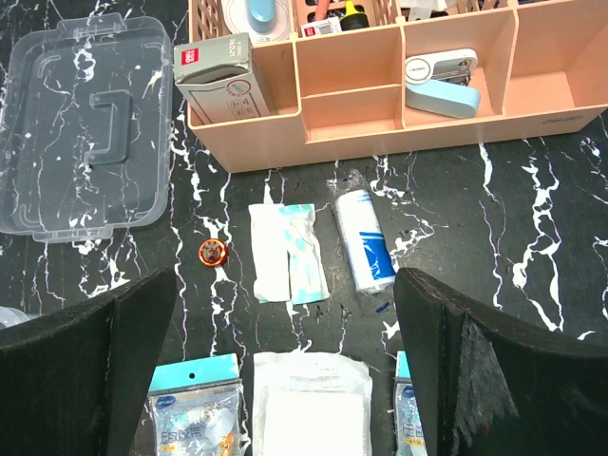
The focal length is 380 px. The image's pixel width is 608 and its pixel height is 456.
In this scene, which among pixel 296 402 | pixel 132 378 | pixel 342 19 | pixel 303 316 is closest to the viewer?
pixel 132 378

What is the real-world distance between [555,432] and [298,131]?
258 mm

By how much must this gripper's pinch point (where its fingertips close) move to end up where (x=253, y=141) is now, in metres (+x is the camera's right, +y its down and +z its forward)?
(-0.033, -0.089, 0.148)

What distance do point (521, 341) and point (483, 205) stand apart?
0.280m

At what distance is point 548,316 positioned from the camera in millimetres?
298

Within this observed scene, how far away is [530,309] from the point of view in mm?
301

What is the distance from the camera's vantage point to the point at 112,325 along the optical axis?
9.6cm

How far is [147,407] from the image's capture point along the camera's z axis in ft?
1.030

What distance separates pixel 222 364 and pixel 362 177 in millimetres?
196

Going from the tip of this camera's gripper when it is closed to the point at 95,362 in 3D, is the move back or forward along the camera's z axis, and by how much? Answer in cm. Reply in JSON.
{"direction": "back", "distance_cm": 6.1}

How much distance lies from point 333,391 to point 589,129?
0.319 meters

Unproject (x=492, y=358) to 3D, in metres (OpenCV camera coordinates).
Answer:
(0.038, 0.026, 0.076)

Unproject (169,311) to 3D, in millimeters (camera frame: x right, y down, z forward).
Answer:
(-51, 30, 140)

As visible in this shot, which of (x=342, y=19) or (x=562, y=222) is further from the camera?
(x=342, y=19)

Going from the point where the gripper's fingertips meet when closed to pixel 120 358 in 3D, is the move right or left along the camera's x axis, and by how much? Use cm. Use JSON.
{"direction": "left", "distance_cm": 4.2}

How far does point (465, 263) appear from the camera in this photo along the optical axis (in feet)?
1.032

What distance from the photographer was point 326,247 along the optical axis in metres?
0.331

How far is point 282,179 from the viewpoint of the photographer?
350 millimetres

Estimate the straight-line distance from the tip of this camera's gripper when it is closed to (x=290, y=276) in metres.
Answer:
0.177

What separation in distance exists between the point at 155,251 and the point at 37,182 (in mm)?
153

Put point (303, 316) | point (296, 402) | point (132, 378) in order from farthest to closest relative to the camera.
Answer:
point (303, 316), point (296, 402), point (132, 378)

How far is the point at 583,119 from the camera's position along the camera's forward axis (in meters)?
0.306

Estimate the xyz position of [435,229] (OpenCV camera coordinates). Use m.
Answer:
(0.114, -0.002, 0.324)

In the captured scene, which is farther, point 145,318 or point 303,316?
point 303,316

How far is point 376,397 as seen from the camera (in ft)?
0.981

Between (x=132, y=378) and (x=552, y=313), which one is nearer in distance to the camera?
(x=132, y=378)

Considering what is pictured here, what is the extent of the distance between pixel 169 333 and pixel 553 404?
1.048 ft
